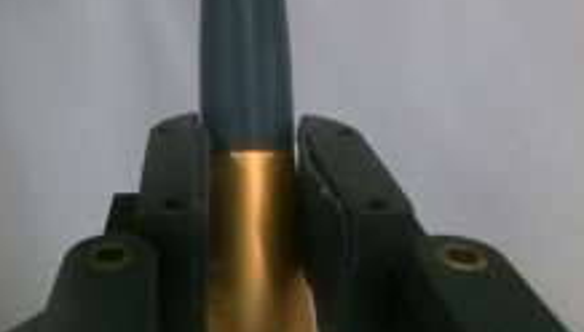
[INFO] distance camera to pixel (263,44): 3.6 in
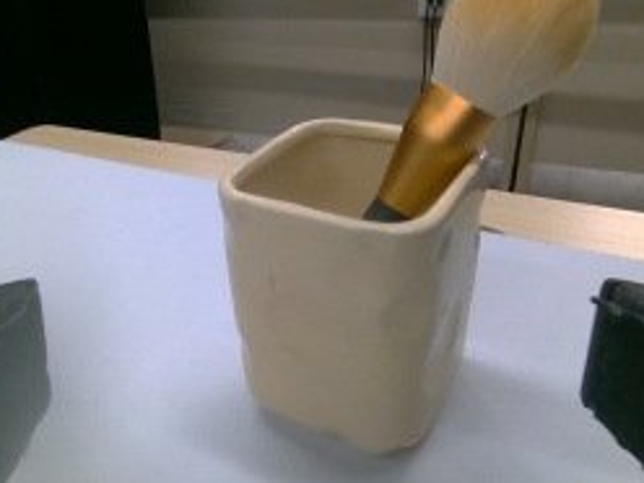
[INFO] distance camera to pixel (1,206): 16.9 in
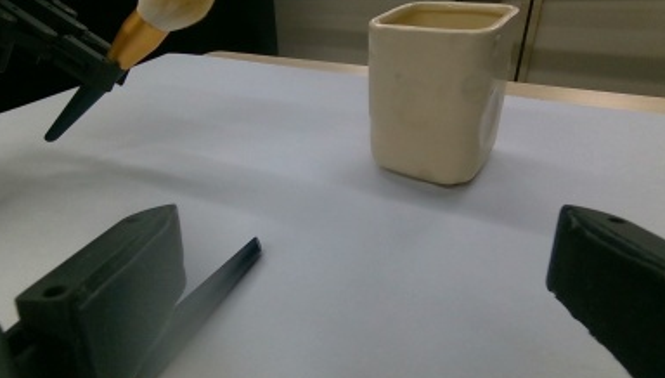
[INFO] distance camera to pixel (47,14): 11.0 in
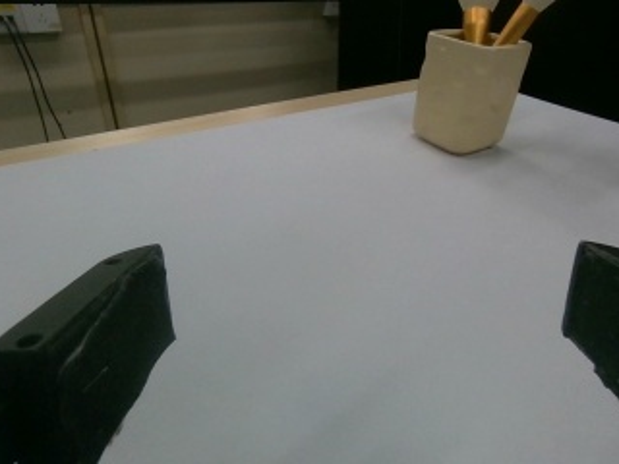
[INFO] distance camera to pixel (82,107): 53.1 in
